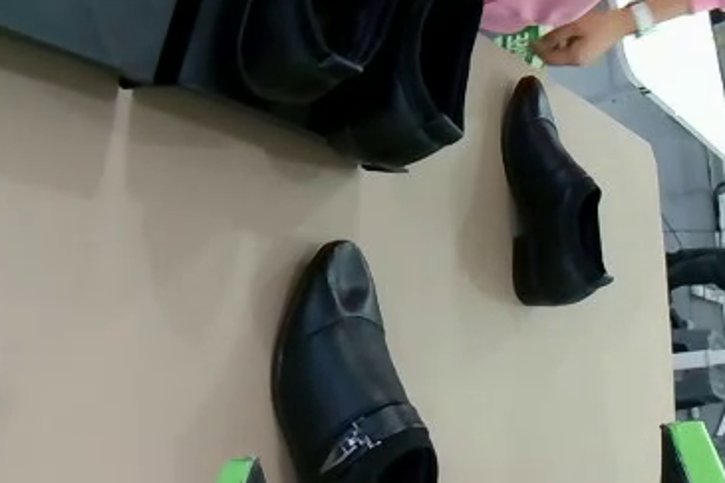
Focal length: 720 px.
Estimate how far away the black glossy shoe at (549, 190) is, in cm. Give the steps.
True size ≈ 9.6 cm
Edges: (513, 195), (596, 185)
Apparent size = √((596 − 513)² + (195 − 185)²) = 84 px
Distance from the camera = focal length × true size / apparent size = 720 × 9.6 / 84 = 82.3 cm
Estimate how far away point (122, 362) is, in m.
0.430
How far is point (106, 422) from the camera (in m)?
0.414
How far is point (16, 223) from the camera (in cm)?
38.6
